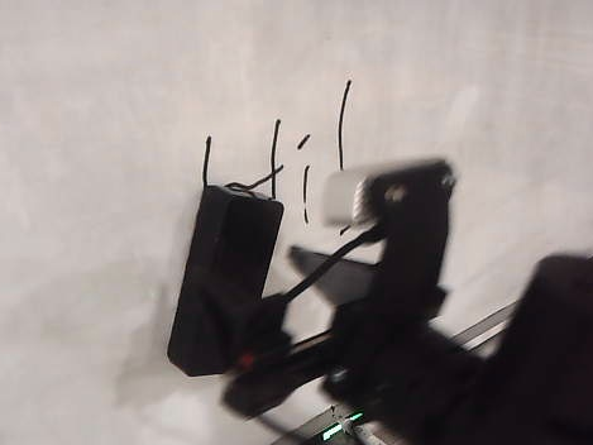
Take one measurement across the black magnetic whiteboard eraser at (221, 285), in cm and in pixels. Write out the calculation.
Real size ≈ 12.5 cm
Opposite edges: (199, 375), (245, 192)
Size in pixels = √((245 − 199)² + (375 − 192)²) = 189 px
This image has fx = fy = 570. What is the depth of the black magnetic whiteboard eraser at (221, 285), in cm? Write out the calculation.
Depth = focal length × real size / size in pixels = 570 × 12.5 / 189 = 37.7 cm
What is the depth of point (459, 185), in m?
0.515
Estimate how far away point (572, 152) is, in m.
0.614
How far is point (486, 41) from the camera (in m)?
0.458
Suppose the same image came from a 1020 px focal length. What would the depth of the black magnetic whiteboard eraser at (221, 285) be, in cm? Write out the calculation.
Depth = focal length × real size / size in pixels = 1020 × 12.5 / 189 = 67.5 cm
